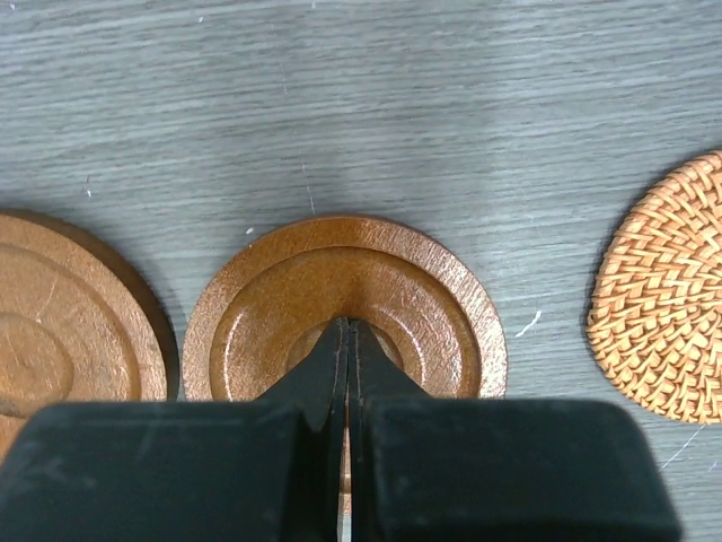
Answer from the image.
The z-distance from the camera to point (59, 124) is 0.138 m.
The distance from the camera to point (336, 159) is 0.140 m.
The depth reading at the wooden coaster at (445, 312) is 0.144 m.
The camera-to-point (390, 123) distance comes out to 0.138 m.
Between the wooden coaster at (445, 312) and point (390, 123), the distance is 0.062 m.
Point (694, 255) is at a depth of 0.142 m.
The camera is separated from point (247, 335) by 0.146 m.
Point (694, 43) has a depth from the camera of 0.131 m.
